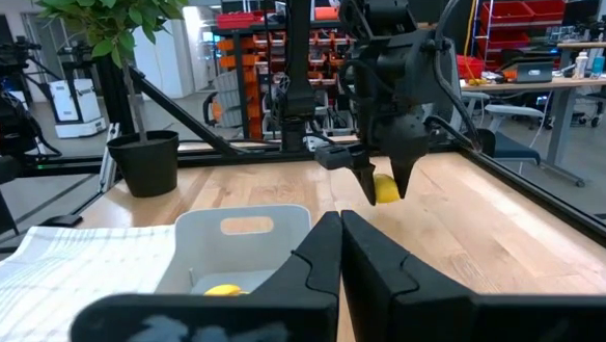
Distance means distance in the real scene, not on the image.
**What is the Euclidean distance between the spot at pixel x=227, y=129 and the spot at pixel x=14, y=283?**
245.0 centimetres.

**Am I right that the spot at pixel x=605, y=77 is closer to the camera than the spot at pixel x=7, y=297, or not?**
No.

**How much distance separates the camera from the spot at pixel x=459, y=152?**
71.1 centimetres.

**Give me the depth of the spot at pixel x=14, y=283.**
34.2 centimetres.

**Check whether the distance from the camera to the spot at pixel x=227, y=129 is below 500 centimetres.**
Yes.

